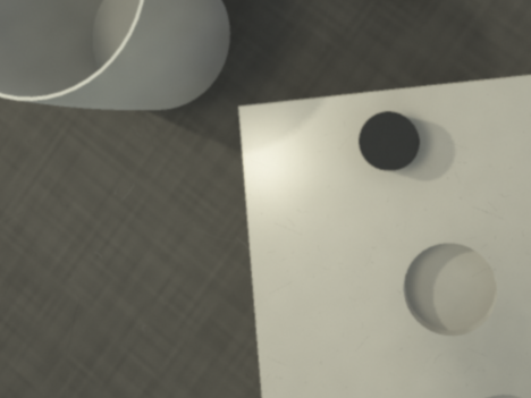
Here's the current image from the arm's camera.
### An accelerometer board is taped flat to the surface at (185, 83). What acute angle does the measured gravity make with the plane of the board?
~4 deg

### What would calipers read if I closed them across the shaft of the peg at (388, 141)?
~26 millimeters

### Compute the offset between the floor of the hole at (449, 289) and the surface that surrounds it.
~11 millimeters

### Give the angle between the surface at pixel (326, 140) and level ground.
~0 deg

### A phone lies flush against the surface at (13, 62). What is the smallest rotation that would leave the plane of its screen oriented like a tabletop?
~88 deg

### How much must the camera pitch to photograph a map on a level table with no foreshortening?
~15 deg

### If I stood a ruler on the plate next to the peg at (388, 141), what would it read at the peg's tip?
~13 millimeters

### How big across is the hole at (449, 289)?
~41 millimeters

